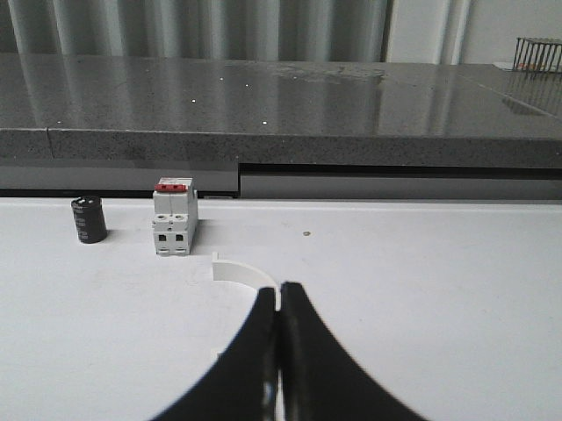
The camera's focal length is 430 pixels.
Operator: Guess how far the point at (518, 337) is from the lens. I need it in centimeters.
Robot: 36.9 cm
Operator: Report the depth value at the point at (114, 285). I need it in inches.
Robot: 16.4 in
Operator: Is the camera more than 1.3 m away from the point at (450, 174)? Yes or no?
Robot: No
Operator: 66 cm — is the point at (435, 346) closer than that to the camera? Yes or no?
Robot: Yes
